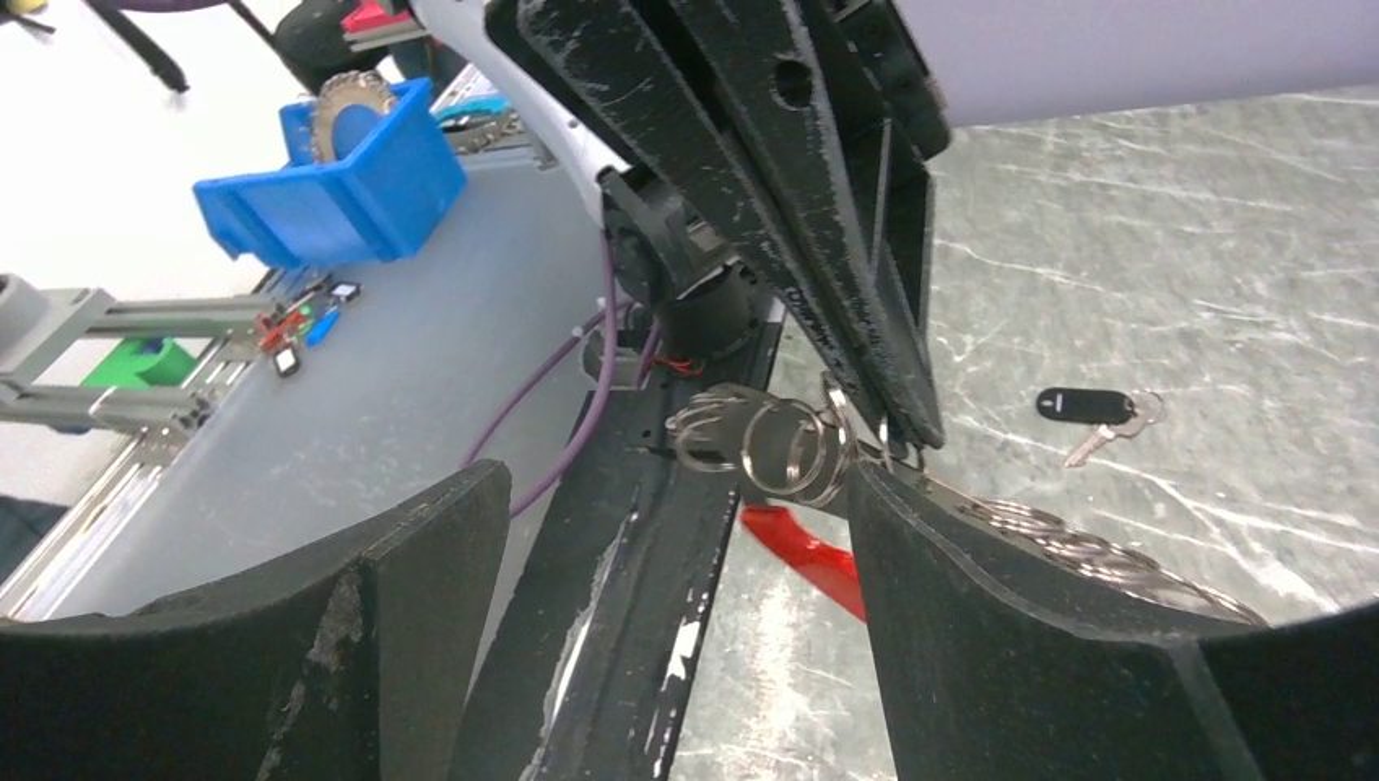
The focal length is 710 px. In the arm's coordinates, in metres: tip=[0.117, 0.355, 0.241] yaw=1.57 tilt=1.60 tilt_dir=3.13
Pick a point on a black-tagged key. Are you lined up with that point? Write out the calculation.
Black-tagged key: at (1070, 405)
Spot straight below the gripper: (825, 764)
Error right in the picture ≈ 0.160 m
Error up in the picture ≈ 0.172 m
Picture right, in the arm's axes = (cos(yaw), sin(yaw)) = (cos(1.57), sin(1.57)) = (0.001, 1.000)
Picture up, in the arm's axes = (-sin(yaw), cos(yaw)) = (-1.000, 0.001)
Move = error right · picture right + error up · picture up = 0.160 · (0.001, 1.000) + 0.172 · (-1.000, 0.001) = (-0.172, 0.160) m
Target = tip + move = (0.117, 0.355) + (-0.172, 0.160) = (-0.055, 0.515) m
Length of the move = √((-0.172)² + 0.160²) = 0.235 m
Lined up (within 0.02 m)? 0.235 ≥ 0.02, so no
